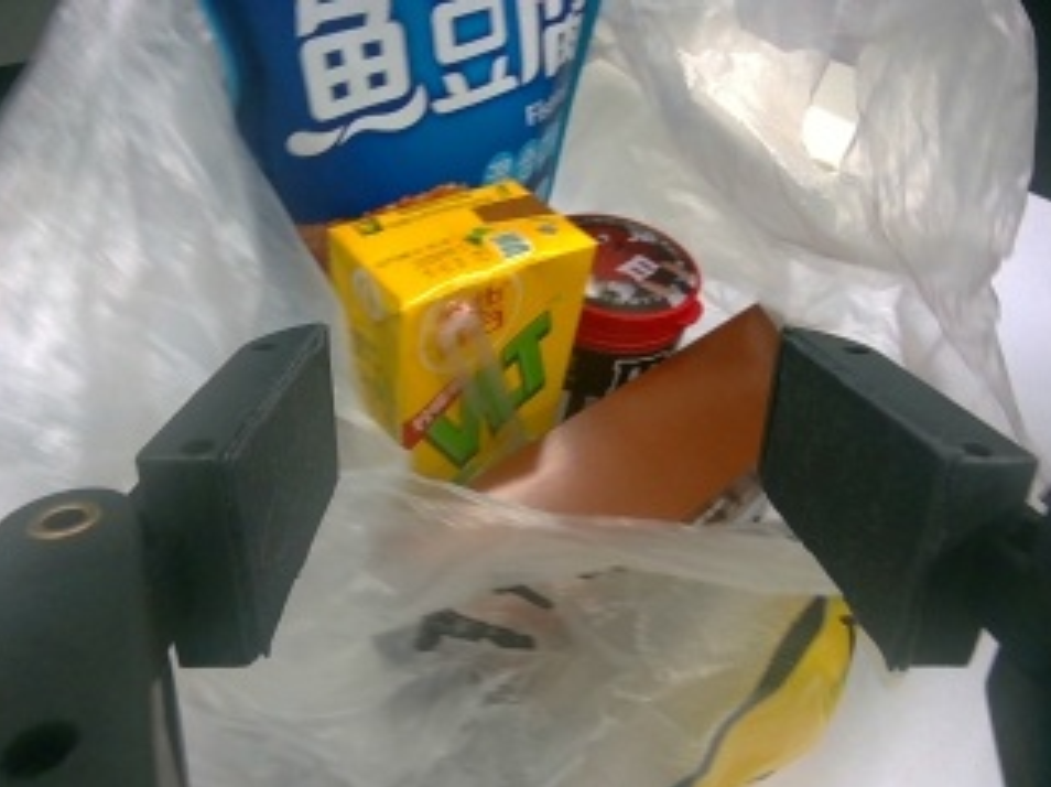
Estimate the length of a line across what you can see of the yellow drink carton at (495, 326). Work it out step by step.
Physical span ≈ 6.9 cm
Edges: (357, 363), (581, 304)
Span in the image = √((581 − 357)² + (363 − 304)²) = 232 px
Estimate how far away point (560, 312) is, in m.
0.22
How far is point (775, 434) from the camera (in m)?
0.10
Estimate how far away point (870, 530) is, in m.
0.09
